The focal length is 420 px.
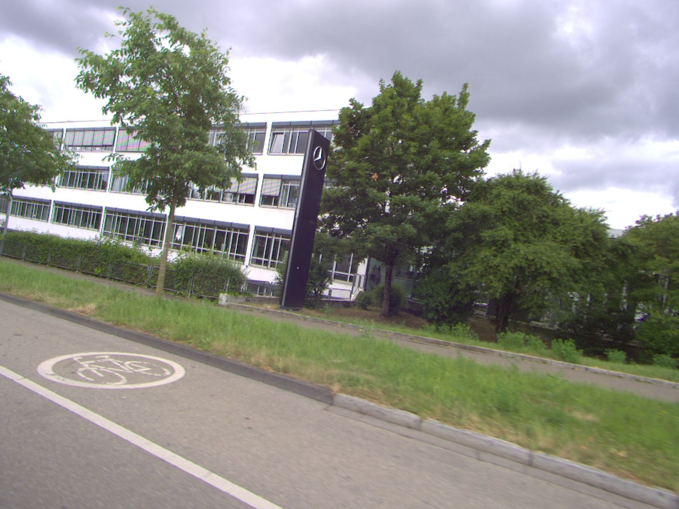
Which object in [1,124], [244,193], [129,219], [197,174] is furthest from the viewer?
[129,219]

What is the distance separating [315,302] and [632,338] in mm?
12926

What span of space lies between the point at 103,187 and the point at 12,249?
27316mm

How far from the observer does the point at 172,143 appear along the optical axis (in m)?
8.43

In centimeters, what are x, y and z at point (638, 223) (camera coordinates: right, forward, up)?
(1057, 1543, 105)

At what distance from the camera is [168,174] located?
895 centimetres

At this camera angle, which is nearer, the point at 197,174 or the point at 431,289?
the point at 197,174

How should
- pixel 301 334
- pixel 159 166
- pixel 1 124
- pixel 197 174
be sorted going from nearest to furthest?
pixel 301 334 < pixel 197 174 < pixel 159 166 < pixel 1 124

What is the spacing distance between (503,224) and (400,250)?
4.53m

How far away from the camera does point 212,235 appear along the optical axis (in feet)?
114

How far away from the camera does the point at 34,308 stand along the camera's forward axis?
7852 mm

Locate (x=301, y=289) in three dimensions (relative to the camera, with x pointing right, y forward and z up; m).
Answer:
(-1.37, 15.00, -1.20)

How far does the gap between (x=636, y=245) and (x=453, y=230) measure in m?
5.72

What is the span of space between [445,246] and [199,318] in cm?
1029

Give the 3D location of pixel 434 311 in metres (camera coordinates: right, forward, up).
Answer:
(3.53, 15.84, -2.05)

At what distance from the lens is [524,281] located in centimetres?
1356

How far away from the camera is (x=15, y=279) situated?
952cm

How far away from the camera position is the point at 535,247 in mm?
13360

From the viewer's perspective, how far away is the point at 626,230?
17667mm

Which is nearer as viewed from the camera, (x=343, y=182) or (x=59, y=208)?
(x=343, y=182)

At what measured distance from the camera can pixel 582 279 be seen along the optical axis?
559 inches

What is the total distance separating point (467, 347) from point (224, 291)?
8497mm

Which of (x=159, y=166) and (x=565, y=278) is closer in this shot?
(x=159, y=166)
